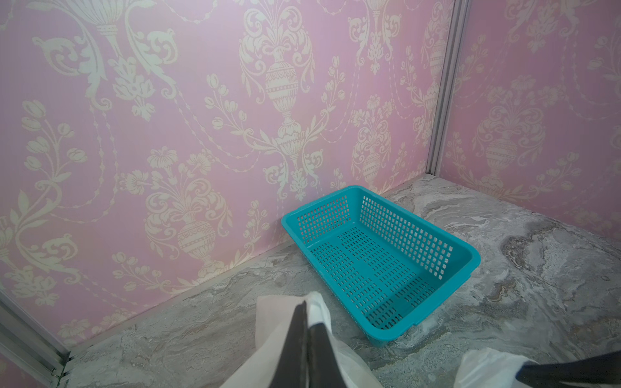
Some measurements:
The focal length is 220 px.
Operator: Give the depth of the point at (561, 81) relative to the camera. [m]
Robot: 0.546 metres
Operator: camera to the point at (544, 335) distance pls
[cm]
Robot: 36.6 centimetres
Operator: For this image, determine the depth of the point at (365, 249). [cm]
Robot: 57.2 centimetres
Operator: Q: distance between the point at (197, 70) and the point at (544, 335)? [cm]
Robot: 75.1 centimetres
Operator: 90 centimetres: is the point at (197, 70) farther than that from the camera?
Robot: no
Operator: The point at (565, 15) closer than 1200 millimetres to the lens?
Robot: yes
